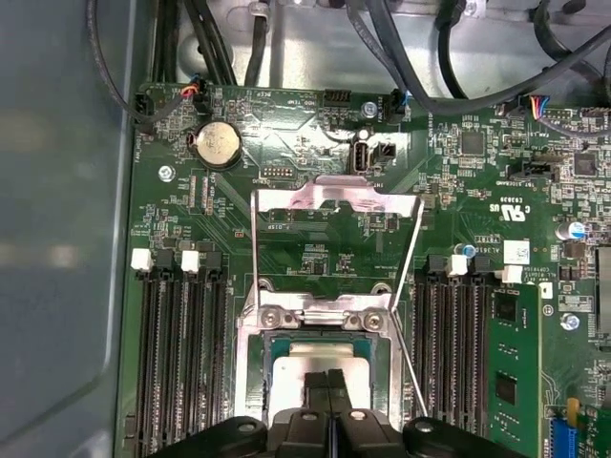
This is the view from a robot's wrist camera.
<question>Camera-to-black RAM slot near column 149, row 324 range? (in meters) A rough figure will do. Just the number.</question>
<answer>0.17</answer>
